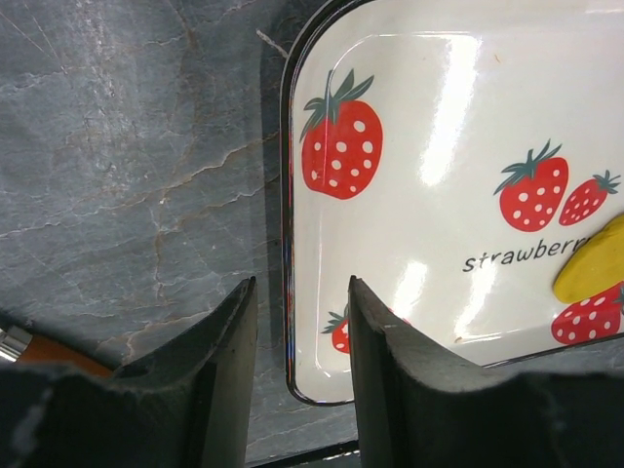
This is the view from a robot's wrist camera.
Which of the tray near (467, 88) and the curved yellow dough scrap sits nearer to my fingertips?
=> The tray.
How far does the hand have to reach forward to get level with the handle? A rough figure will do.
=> Roughly 0.01 m.
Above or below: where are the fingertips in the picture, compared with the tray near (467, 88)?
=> Below.
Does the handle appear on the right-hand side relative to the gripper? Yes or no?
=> No.
